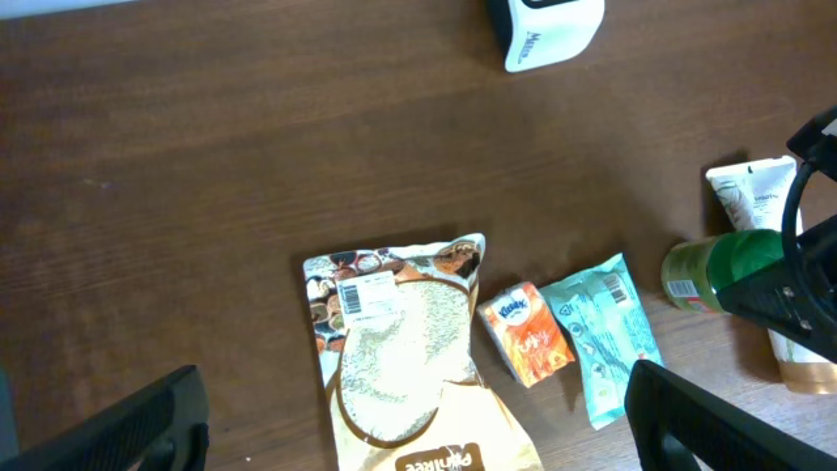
Say someone nudges the barcode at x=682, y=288 straight away from the middle of the picture. Would it slide left or right?

right

Suppose someone nudged the barcode closer to the gripper. In the camera's view, would it shift left or right?

left

